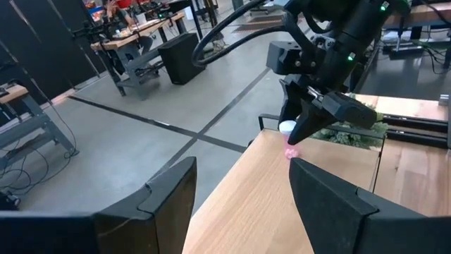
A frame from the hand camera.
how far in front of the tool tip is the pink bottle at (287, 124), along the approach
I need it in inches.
9.0 inches.
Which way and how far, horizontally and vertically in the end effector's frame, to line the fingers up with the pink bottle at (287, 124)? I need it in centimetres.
Right by 7.9 centimetres / down by 5.6 centimetres.
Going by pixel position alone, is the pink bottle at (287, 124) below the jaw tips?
No.
